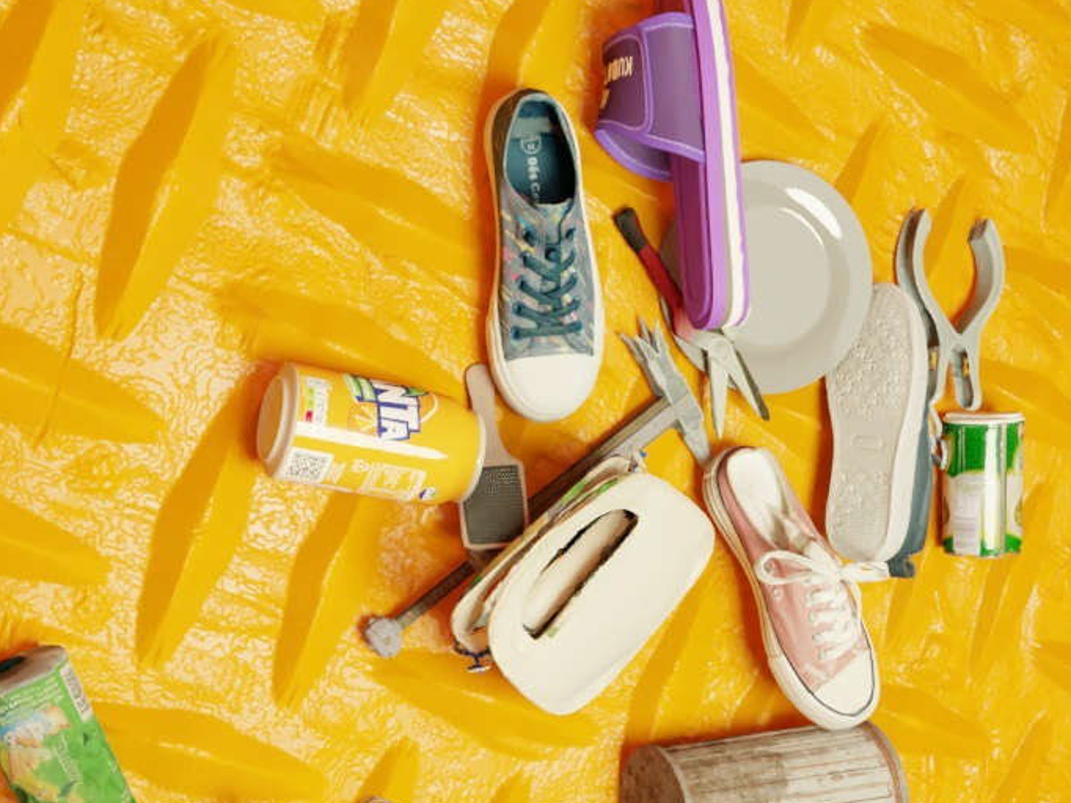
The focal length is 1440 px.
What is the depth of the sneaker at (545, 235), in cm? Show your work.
Edge pixels: (545, 91), (543, 422)
True size across the view ≈ 23.2 cm
Size in pixels = √((545 − 543)² + (422 − 91)²) = 331 px
Distance from the camera = focal length × true size / size in pixels = 1440 × 23.2 / 331 = 100.9 cm
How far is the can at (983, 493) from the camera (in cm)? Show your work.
Edge pixels: (983, 412), (983, 557)
True size across the view ≈ 12.4 cm
Size in pixels = 557 − 412 = 145 px
Distance from the camera = focal length × true size / size in pixels = 1440 × 12.4 / 145 = 123.1 cm
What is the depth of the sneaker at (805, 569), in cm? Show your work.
Edge pixels: (750, 446), (859, 725)
True size across the view ≈ 23.1 cm
Size in pixels = √((859 − 750)² + (725 − 446)²) = 300 px
Distance from the camera = focal length × true size / size in pixels = 1440 × 23.1 / 300 = 110.9 cm
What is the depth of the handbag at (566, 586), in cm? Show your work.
Edge pixels: (674, 487), (503, 677)
True size across the view ≈ 17.9 cm
Size in pixels = √((674 − 503)² + (677 − 487)²) = 256 px
Distance from the camera = focal length × true size / size in pixels = 1440 × 17.9 / 256 = 100.7 cm
